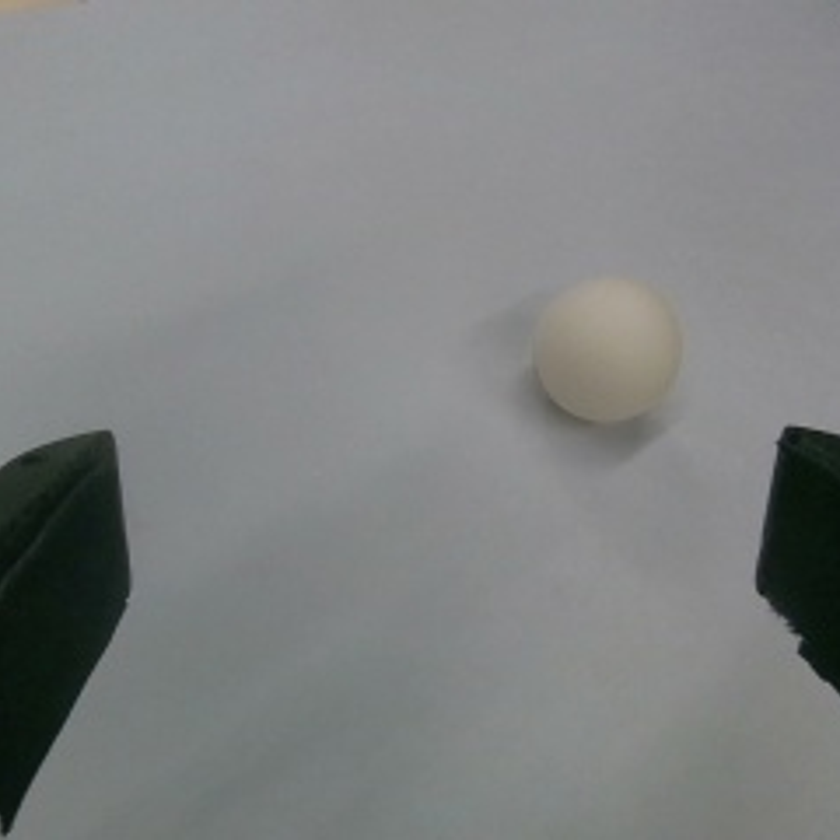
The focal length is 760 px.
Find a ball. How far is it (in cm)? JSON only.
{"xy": [610, 351], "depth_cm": 19.3}
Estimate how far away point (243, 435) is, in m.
0.197
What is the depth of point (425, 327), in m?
0.230
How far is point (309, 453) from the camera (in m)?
0.197
